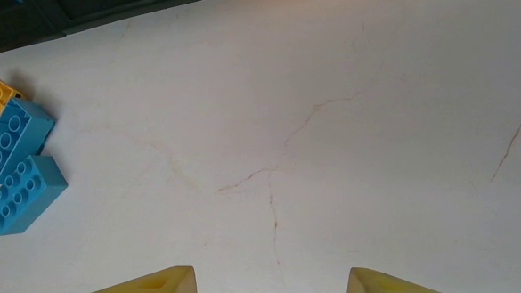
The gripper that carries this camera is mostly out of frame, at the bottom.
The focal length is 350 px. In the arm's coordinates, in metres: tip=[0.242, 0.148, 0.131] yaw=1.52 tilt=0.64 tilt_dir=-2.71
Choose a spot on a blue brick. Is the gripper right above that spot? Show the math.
Blue brick: pixel (28, 191)
Spot straight below the gripper: (337, 234)
Gap right in the image ≈ -0.230 m
Gap up in the image ≈ 0.024 m
Image right, in the arm's axes = (cos(yaw), sin(yaw)) = (cos(1.52), sin(1.52)) = (0.051, 0.999)
Image up, in the arm's axes = (-sin(yaw), cos(yaw)) = (-0.999, 0.051)
Move = gap right × image right + gap up × image up = -0.230 × (0.051, 0.999) + 0.024 × (-0.999, 0.051) = (-0.036, -0.229) m
Goal = tip + move = (0.242, 0.148) + (-0.036, -0.229) = (0.206, -0.081) m
Distance to move = √((-0.036)² + (-0.229)²) = 0.232 m
Lined up (within 0.02 m)? 0.232 ≥ 0.02, so no
